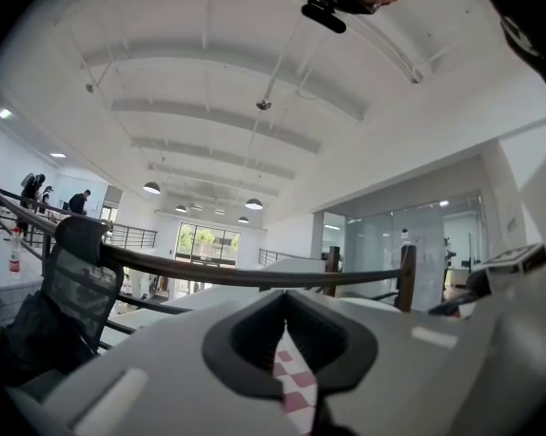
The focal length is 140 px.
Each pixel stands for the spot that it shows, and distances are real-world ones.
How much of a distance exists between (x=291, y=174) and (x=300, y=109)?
7.190 ft

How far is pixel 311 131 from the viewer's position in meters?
2.825

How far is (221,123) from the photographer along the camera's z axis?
2.643 metres

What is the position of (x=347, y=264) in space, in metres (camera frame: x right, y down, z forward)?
(2.238, 1.411, 3.890)

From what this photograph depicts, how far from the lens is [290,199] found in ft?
15.022

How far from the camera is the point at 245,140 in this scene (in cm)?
330.8

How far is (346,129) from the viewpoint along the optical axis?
248.6 centimetres

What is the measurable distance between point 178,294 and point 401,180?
6516 mm

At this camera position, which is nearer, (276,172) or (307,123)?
(307,123)

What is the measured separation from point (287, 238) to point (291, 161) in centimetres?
241.5

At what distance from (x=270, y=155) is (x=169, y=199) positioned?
14.218ft

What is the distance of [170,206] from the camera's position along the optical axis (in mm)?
4999

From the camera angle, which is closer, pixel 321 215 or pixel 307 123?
pixel 307 123

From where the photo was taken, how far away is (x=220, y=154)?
383.1cm

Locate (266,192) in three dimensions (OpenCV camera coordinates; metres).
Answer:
(-0.227, -0.935, 5.164)

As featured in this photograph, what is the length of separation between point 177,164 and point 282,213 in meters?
3.931

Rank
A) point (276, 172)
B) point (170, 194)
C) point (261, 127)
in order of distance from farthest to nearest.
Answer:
point (170, 194) > point (276, 172) > point (261, 127)

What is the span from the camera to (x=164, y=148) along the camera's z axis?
3.364 metres

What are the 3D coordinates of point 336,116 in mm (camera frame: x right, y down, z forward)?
(1187, -1965, 2272)

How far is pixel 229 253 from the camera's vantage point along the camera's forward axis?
509.1 centimetres

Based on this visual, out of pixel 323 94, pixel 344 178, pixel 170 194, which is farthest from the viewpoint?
pixel 170 194

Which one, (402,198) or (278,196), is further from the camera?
(278,196)

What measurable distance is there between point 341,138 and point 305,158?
121.5 centimetres
